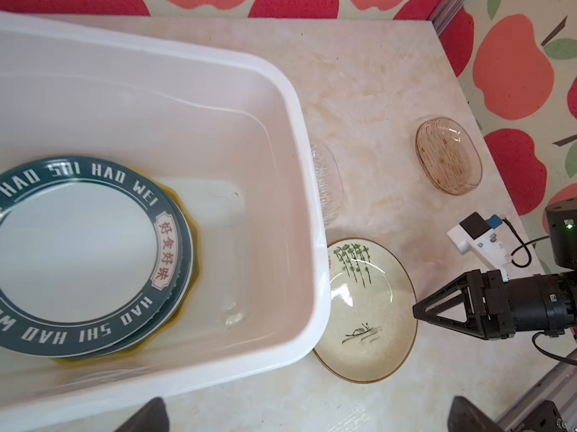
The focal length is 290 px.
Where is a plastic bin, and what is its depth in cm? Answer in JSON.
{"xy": [21, 88], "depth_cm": 22.0}
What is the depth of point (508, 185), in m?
0.656
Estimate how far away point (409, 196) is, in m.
0.500
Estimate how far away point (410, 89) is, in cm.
56.8
